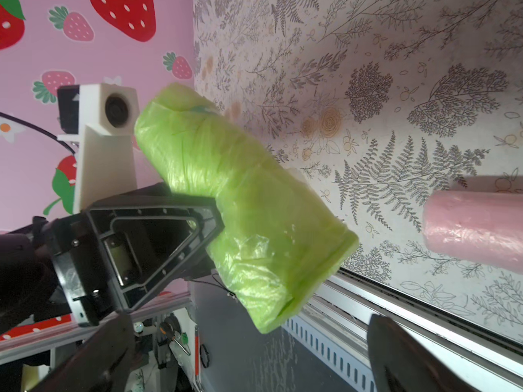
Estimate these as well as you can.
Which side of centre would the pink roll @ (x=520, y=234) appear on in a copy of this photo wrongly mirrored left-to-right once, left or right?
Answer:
left
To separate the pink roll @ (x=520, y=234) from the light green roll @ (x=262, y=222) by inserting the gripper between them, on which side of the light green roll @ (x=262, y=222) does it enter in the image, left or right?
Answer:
right
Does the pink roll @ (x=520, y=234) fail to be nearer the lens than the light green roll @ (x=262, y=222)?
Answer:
yes
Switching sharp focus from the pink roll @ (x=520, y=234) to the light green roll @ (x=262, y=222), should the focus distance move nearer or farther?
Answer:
nearer
